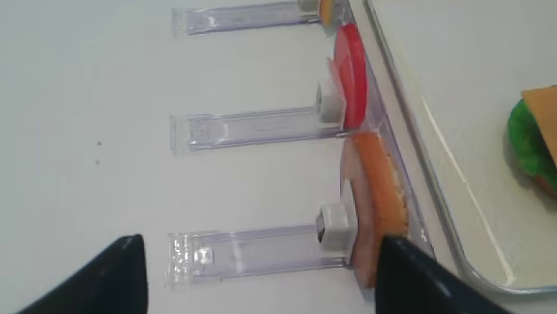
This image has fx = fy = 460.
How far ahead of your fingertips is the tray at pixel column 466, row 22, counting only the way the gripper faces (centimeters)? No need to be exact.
Approx. 38 centimetres.
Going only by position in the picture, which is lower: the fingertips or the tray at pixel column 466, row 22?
The fingertips.
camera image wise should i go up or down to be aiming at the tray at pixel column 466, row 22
Up.
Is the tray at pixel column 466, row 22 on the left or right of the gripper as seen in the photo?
Right.
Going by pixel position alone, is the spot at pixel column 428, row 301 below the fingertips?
Yes.
